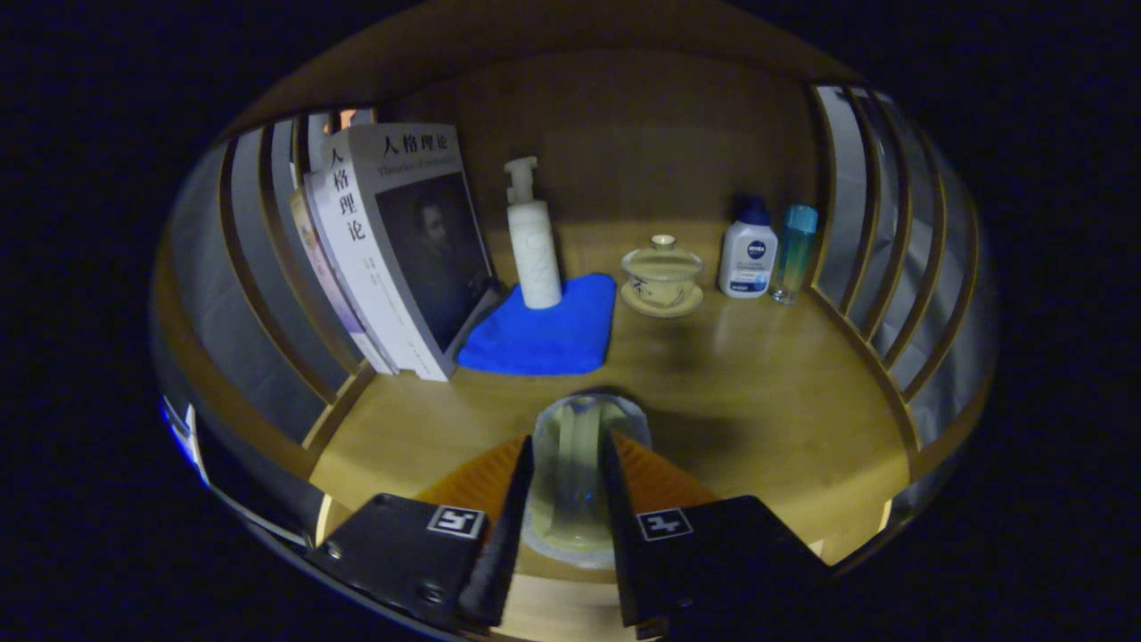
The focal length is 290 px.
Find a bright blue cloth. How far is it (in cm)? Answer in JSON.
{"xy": [548, 341], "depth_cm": 24.3}
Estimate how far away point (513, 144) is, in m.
0.246
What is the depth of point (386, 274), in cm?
17.6
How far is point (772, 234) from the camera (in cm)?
23.7
